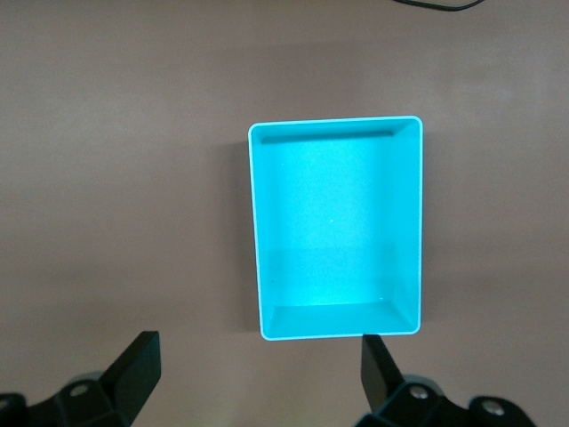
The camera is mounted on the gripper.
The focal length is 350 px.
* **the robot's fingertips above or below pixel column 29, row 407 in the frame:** above
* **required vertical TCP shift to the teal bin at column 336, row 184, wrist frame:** up by 2.4 inches
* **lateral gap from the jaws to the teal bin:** right by 3.8 inches
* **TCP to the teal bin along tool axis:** 16.5 inches
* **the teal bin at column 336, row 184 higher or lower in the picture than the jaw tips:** higher
